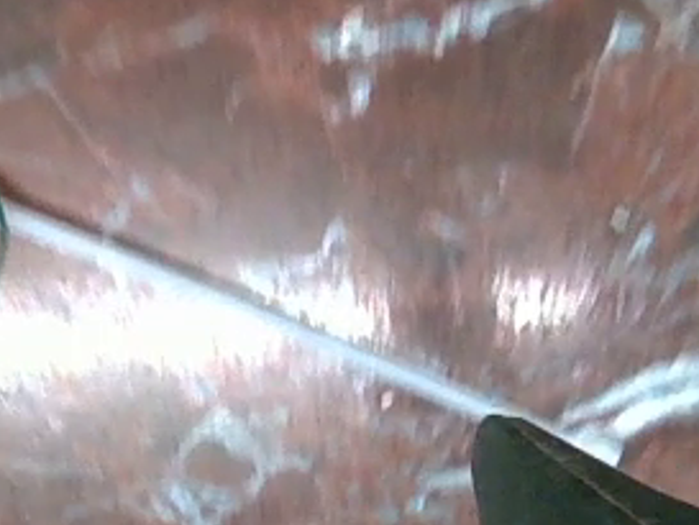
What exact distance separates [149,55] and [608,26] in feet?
0.32

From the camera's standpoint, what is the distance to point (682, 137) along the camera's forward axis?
236 millimetres

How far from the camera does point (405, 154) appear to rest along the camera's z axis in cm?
23.6

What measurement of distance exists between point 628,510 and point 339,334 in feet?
0.50

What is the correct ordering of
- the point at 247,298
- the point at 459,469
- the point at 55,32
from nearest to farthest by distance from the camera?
the point at 55,32, the point at 247,298, the point at 459,469

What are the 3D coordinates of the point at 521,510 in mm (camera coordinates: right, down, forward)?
(21, 31, 130)

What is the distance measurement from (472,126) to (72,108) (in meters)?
0.09

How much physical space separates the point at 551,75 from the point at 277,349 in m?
0.09

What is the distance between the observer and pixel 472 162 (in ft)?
0.78

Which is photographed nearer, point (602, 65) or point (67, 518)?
point (602, 65)

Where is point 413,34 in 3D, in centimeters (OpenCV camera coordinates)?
(1.3, -4.9, 22.5)

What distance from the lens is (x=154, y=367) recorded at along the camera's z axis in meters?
0.26

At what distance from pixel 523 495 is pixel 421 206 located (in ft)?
0.39

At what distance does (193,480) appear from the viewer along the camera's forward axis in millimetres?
272

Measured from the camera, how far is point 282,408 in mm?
263

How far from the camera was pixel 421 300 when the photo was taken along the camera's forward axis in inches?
9.87

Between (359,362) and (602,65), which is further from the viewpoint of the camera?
(359,362)

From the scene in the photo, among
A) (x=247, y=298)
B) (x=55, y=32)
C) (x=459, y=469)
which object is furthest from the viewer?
(x=459, y=469)

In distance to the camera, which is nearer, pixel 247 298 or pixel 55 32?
pixel 55 32

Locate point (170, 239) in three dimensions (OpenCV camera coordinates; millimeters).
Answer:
(-44, -6, 243)

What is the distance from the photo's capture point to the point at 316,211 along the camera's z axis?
0.790ft

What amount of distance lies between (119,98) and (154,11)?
0.071ft

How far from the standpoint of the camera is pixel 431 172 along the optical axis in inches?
9.35
